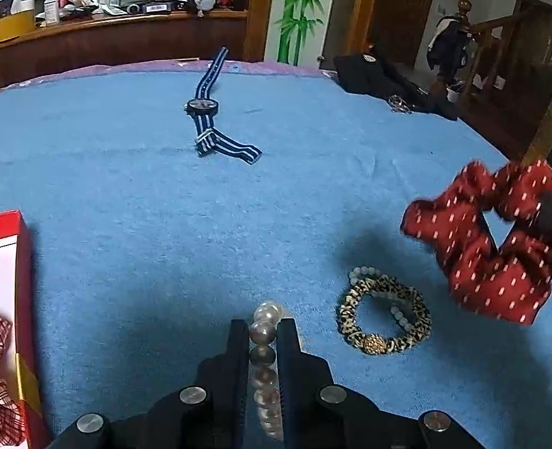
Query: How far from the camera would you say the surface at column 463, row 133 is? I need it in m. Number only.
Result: 0.526
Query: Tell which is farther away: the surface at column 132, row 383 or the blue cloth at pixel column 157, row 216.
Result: blue cloth at pixel column 157, row 216
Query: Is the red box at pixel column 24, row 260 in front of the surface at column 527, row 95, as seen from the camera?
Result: yes
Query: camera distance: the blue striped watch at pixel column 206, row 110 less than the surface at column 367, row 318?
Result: no
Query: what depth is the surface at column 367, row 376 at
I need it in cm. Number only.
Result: 17.9
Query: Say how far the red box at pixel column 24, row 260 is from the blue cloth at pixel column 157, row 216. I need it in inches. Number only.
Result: 4.3
